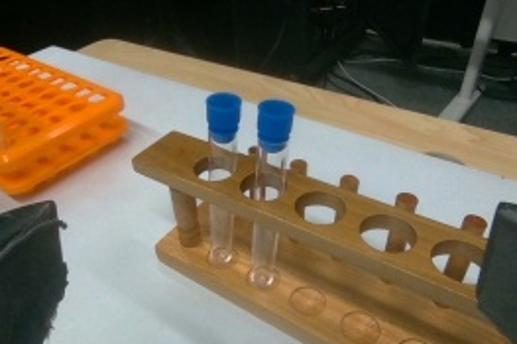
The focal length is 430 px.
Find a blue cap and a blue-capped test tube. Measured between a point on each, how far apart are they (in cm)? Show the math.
Blue cap: pixel (221, 101), depth ~ 19.3 cm
Blue-capped test tube: pixel (276, 111), depth ~ 18.3 cm
Offset in the image plane ~ 2.4 cm
Depth offset = 19.3 - 18.3 = 1.0 cm
Straight-line distance = sqrt(offset in the image plane**2 + depth offset**2) = sqrt(2.4**2 + 1.0**2) = 2.6 cm
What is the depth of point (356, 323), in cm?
22.4
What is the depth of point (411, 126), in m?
0.425
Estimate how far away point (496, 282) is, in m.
0.081
